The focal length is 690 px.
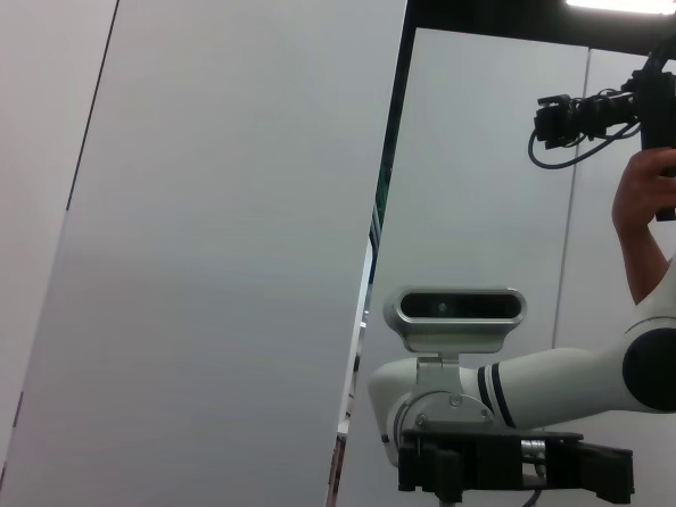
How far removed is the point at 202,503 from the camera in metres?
0.827

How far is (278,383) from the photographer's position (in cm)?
84.8

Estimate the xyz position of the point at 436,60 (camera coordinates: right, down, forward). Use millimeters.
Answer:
(173, -339, 1223)

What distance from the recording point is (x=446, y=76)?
47.98 inches

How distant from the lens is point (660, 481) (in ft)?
3.903

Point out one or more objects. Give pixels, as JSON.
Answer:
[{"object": "black mount", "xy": [509, 476]}]

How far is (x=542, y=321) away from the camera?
1.168m

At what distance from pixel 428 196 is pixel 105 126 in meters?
0.550

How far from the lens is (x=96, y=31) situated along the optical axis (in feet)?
2.833

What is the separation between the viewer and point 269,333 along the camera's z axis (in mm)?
854

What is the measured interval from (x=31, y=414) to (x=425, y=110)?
77.6 cm

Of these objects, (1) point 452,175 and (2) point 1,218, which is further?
(1) point 452,175

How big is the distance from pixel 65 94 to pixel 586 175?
2.762 feet

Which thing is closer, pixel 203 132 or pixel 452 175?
pixel 203 132

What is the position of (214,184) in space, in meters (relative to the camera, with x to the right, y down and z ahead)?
(-0.156, -0.087, 0.875)

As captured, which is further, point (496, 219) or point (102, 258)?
point (496, 219)

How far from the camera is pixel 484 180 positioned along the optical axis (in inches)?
47.11

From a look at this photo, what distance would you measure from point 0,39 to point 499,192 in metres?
0.800
